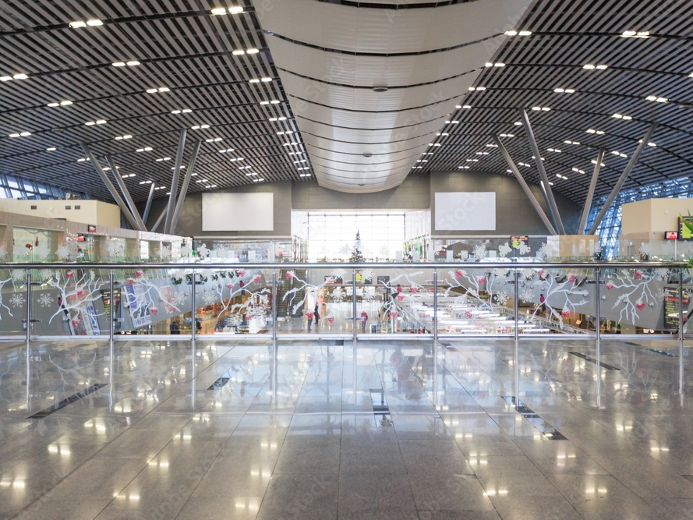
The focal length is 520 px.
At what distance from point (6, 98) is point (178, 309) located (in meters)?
14.0

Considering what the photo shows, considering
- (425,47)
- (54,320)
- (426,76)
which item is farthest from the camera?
(426,76)

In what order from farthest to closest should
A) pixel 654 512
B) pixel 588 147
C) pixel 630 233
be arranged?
pixel 588 147 → pixel 630 233 → pixel 654 512

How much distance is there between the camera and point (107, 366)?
5.09m

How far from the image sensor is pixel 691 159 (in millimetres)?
25643

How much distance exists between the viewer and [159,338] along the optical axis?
640 centimetres

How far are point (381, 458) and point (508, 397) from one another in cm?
157

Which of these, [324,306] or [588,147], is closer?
[324,306]

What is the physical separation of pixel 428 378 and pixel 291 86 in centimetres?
1397

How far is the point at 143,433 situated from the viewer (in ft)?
10.6

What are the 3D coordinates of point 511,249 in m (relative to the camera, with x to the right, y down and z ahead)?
(3.27, -0.20, 10.19)

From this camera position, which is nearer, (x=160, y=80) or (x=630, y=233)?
(x=160, y=80)

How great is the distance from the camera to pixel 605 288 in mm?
6603

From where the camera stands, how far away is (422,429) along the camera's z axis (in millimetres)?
3275

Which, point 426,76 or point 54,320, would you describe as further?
point 426,76

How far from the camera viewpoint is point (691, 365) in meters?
5.22

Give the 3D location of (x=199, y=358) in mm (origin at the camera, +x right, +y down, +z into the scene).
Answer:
(-1584, 1056, 5555)

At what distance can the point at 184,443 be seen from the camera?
3.05 meters

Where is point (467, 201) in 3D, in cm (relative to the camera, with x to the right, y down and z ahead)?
(898, -435, 3830)

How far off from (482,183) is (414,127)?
742 inches

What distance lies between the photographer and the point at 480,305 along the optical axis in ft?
21.8

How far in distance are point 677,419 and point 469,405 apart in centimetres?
136

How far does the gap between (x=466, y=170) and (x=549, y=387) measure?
3555 cm
